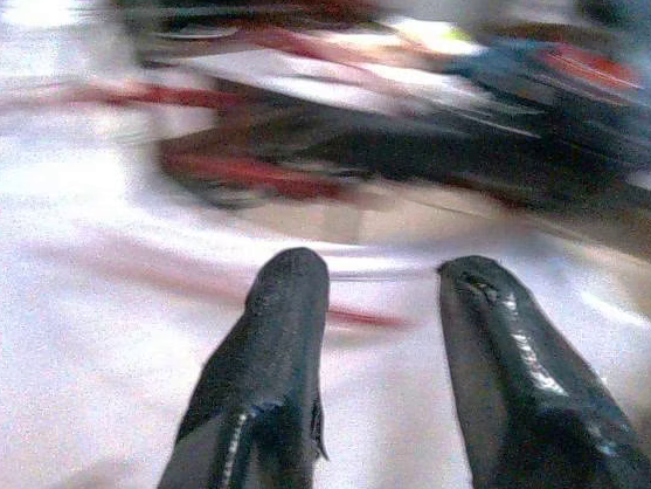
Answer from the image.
Say how far the point at (526, 359) is from the point at (320, 324). Use mm. Leave out the unit. -> 33
Report the depth value at the point at (516, 294). Use mm. Leave out the unit. -> 74
Is it more than 30 millimetres from the camera to the point at (205, 393)? -> Yep
